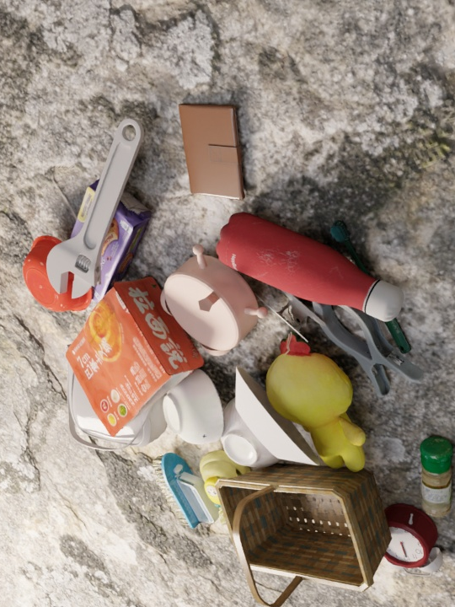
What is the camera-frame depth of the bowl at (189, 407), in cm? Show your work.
Edges: (198, 369), (198, 445)
Physical size across the view ≈ 11.4 cm
Apparent size = 445 − 369 = 76 px
Focal length ≈ 770 px
Depth = focal length × physical size ÷ apparent size = 770 × 11.4 ÷ 76 = 115.5 cm
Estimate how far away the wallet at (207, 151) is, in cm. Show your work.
Edges: (207, 104), (216, 196)
Physical size across the view ≈ 11.8 cm
Apparent size = √((216 − 207)² + (196 − 104)²) = 92 px
Depth = focal length × physical size ÷ apparent size = 770 × 11.8 ÷ 92 = 98.8 cm
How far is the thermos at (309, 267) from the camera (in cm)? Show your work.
Edges: (220, 232), (402, 308)
Physical size across the view ≈ 24.1 cm
Apparent size = √((402 − 220)² + (308 − 232)²) = 197 px
Depth = focal length × physical size ÷ apparent size = 770 × 24.1 ÷ 197 = 94.2 cm
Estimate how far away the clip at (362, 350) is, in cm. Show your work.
Edges: (312, 304), (390, 390)
Physical size across the view ≈ 14.5 cm
Apparent size = √((390 − 312)² + (390 − 304)²) = 116 px
Depth = focal length × physical size ÷ apparent size = 770 × 14.5 ÷ 116 = 96.2 cm
